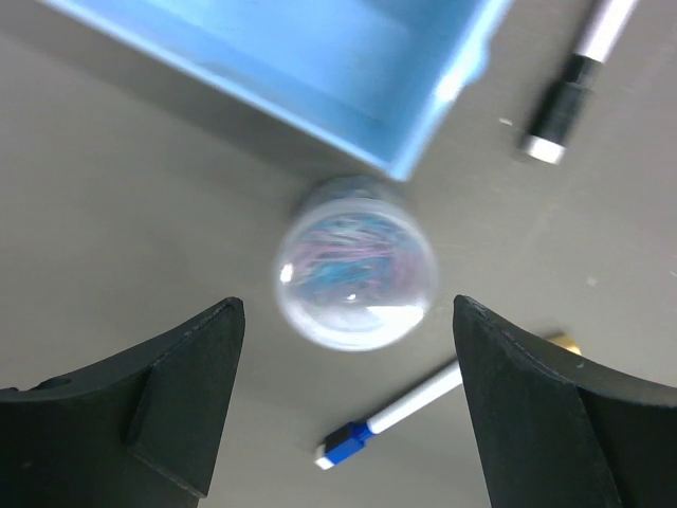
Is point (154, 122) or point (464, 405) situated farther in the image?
point (464, 405)

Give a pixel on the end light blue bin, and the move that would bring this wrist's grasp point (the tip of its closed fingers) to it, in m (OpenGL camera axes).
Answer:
[318, 74], offset (-0.011, 0.093, -0.020)

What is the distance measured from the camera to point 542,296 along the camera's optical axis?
209mm

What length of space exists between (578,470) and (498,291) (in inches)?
5.82

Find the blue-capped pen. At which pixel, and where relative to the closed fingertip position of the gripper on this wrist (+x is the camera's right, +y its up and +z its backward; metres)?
(407, 411), offset (0.035, -0.068, -0.081)

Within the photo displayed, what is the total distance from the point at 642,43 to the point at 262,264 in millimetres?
189

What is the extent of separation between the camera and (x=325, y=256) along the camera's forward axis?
154 mm

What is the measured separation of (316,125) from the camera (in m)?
0.116

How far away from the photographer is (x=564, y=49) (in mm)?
166

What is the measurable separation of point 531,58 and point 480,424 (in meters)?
0.143

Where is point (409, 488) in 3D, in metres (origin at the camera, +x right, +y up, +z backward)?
(0.043, -0.151, -0.264)

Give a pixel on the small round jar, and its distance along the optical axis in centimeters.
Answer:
[357,277], 16.0 centimeters

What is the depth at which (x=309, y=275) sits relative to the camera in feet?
0.515

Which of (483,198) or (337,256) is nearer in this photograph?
(337,256)

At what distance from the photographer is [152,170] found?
7.47 inches

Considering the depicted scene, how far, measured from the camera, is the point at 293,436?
0.820 ft

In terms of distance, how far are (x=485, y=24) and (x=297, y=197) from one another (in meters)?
0.114

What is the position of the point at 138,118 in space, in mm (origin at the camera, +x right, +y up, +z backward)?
(-91, 60, -181)

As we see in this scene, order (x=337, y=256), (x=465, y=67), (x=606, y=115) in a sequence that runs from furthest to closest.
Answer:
(x=606, y=115), (x=337, y=256), (x=465, y=67)

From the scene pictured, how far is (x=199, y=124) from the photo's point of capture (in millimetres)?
181
